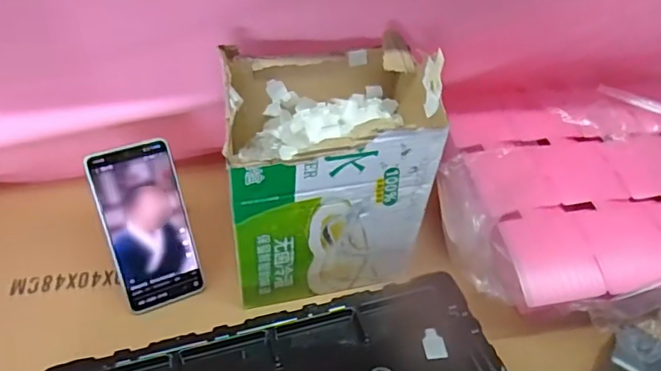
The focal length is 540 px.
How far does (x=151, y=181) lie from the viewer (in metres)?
0.533

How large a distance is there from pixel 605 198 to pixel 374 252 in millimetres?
256

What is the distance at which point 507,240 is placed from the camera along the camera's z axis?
1.756 feet

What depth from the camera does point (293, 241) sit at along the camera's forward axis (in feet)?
1.663

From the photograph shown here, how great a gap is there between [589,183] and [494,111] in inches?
5.79

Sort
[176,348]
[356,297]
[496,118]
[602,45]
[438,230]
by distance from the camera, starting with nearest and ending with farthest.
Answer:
[176,348], [356,297], [438,230], [496,118], [602,45]

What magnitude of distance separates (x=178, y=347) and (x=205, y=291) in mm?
113

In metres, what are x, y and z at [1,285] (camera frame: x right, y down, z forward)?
(-0.343, 0.104, 0.565)

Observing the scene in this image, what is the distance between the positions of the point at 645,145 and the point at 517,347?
288 millimetres

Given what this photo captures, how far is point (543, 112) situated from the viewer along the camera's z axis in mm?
665

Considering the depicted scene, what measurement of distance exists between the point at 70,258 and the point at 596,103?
0.641m

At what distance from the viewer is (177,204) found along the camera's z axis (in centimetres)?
54.9

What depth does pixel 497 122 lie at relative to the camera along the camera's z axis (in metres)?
0.666

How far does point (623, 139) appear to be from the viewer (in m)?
0.639

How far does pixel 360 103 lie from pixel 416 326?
0.751 feet

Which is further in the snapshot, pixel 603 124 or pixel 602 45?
pixel 602 45

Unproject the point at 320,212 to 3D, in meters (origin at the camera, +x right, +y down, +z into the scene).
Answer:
(-0.009, 0.024, 0.487)

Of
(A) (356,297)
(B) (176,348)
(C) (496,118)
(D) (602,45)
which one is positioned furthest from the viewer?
(D) (602,45)

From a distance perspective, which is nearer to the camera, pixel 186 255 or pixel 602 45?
pixel 186 255

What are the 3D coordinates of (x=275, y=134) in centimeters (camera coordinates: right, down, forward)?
(-5.6, -5.2, 55.3)

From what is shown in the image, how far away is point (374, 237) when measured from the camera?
1.760 feet

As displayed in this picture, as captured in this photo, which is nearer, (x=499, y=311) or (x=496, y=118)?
(x=499, y=311)

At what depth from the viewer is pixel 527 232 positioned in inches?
21.27
